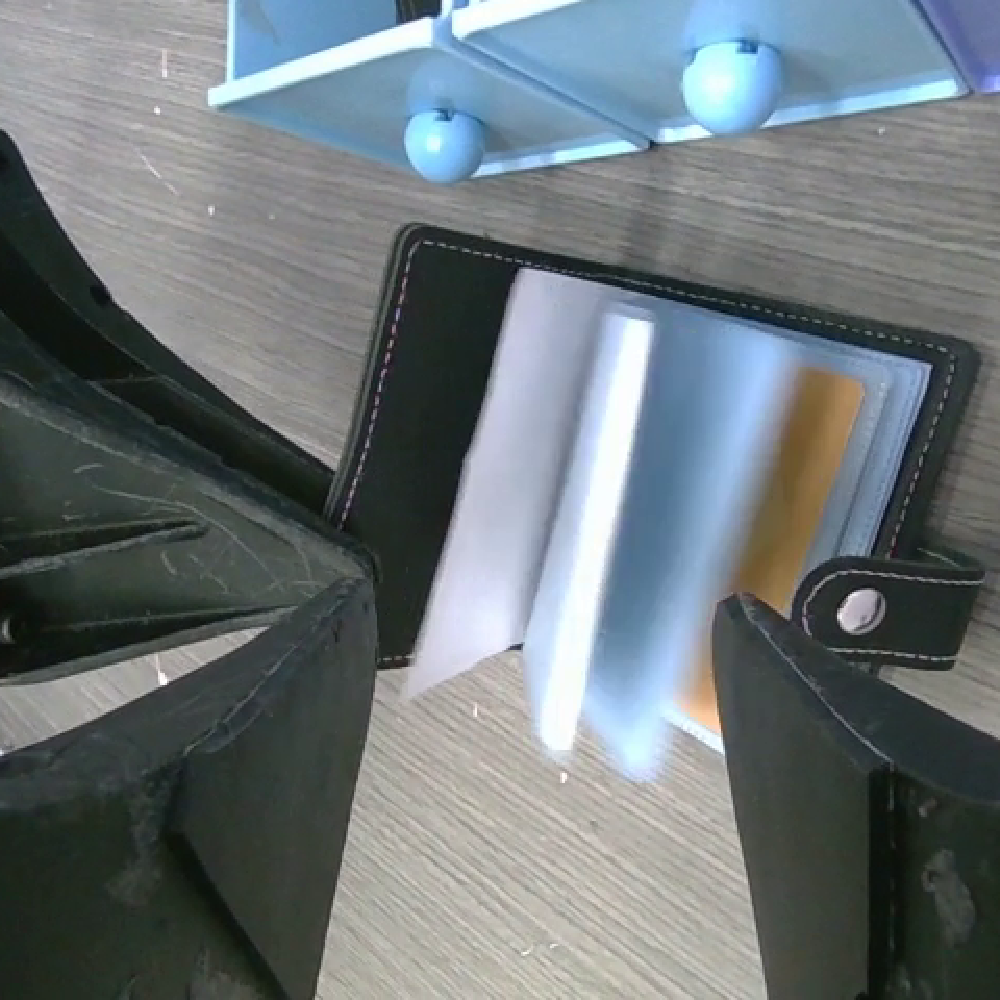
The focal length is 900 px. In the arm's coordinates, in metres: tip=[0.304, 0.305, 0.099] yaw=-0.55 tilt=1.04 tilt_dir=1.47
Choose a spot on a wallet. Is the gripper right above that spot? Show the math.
Wallet: pixel (540, 426)
Going straight down, the gripper lands at: (681, 585)
Gap right in the picture ≈ -0.020 m
Gap up in the picture ≈ 0.033 m
Picture right, in the arm's axes = (cos(yaw), sin(yaw)) = (cos(-0.55), sin(-0.55)) = (0.853, -0.523)
Picture up, in the arm's axes = (-sin(yaw), cos(yaw)) = (0.523, 0.853)
Move = gap right × picture right + gap up × picture up = -0.020 × (0.853, -0.523) + 0.033 × (0.523, 0.853) = (0.000, 0.039) m
Goal = tip + move = (0.304, 0.305) + (0.000, 0.039) = (0.304, 0.344) m
Distance to move = √(0.000² + 0.039²) = 0.039 m
Lined up (within 0.02 m)? 0.039 ≥ 0.02, so no
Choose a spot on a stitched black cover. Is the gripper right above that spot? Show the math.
Stitched black cover: pixel (448, 280)
Going straight down, the gripper lands at: (681, 585)
Gap right in the picture ≈ -0.027 m
Gap up in the picture ≈ 0.060 m
Picture right, in the arm's axes = (cos(yaw), sin(yaw)) = (cos(-0.55), sin(-0.55)) = (0.853, -0.523)
Picture up, in the arm's axes = (-sin(yaw), cos(yaw)) = (0.523, 0.853)
Move = gap right × picture right + gap up × picture up = -0.027 × (0.853, -0.523) + 0.060 × (0.523, 0.853) = (0.008, 0.065) m
Goal = tip + move = (0.304, 0.305) + (0.008, 0.065) = (0.312, 0.370) m
Distance to move = √(0.008² + 0.065²) = 0.065 m
Lined up (within 0.02 m)? 0.065 ≥ 0.02, so no
